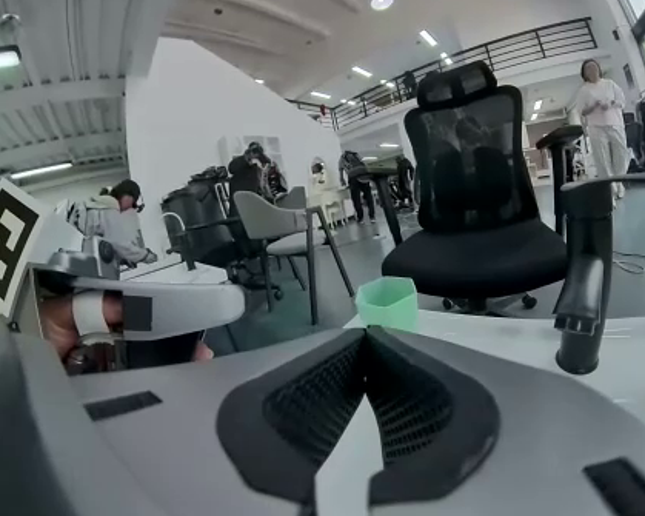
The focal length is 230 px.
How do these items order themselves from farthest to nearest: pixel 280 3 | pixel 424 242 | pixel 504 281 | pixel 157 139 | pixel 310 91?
pixel 310 91 → pixel 280 3 → pixel 157 139 → pixel 424 242 → pixel 504 281

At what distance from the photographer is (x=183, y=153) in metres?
2.46

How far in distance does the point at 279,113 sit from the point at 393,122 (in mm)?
3114

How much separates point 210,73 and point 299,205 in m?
2.63

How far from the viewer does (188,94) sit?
240.7 centimetres

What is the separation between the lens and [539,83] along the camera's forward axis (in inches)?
100.80

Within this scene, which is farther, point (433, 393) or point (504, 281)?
point (504, 281)

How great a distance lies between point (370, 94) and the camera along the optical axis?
580.9 centimetres

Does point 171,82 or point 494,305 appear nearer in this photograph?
point 494,305

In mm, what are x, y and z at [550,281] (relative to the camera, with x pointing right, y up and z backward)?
(473, -75, -358)

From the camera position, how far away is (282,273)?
2366 mm

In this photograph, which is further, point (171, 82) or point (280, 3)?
point (280, 3)

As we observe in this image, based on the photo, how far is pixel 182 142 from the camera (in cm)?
242.8

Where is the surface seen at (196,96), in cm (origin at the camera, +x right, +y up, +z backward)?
(-176.6, 200.5, -249.7)

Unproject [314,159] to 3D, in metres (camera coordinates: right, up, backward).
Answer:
(-0.191, 1.873, -4.222)

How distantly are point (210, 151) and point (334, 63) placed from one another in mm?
5314

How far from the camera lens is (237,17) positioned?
12.521ft

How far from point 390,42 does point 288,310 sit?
684.3 centimetres

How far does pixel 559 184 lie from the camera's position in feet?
1.35

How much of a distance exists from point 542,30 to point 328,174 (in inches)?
222.18

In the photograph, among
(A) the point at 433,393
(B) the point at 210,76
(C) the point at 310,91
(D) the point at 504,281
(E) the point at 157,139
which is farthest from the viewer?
(C) the point at 310,91

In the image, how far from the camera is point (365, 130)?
220.52 inches

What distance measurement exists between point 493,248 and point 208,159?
10.496 ft
